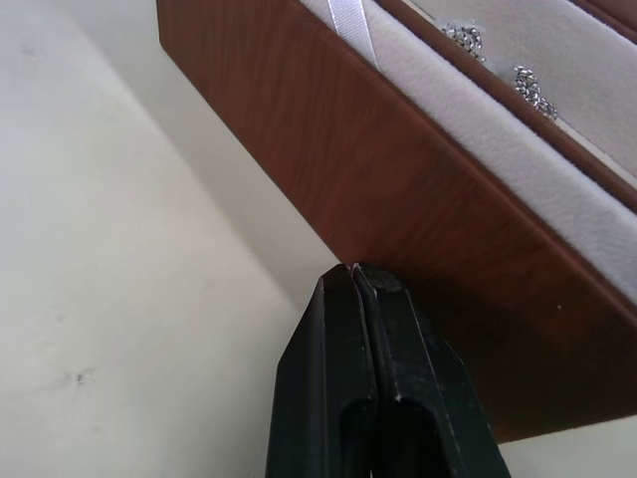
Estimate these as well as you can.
How distant is the surface at (575, 313) from the surface at (229, 182)?
94 millimetres.
Tell me how far it is between the surface at (559, 190) and the surface at (399, 208).
29 millimetres.
Estimate the camera's range to the surface at (559, 190).
62 millimetres.
